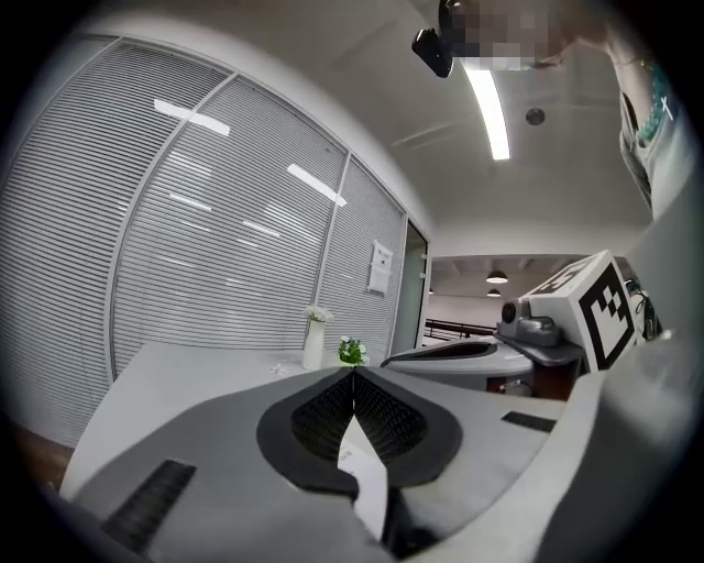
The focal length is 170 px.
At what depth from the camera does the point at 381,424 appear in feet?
0.24

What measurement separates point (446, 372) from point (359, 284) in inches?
54.38

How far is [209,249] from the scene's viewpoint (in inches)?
26.11

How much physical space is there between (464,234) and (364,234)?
2120 mm

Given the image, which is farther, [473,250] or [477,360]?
[473,250]

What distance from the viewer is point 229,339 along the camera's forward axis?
734 millimetres

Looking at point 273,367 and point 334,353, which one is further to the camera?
point 334,353

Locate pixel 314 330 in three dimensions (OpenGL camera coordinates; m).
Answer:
(-0.185, -0.237, -0.773)

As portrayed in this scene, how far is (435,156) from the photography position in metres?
2.18

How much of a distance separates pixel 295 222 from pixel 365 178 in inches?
38.81

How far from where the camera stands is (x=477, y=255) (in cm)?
230.4

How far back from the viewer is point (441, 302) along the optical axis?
16.967 ft

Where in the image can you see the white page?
(360, 467)

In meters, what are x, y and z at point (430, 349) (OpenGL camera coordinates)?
(0.071, -0.061, -0.136)

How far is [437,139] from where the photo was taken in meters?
1.70

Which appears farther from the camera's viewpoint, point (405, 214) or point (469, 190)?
point (469, 190)

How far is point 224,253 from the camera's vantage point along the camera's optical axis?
0.72 meters

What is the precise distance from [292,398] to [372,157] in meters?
2.11
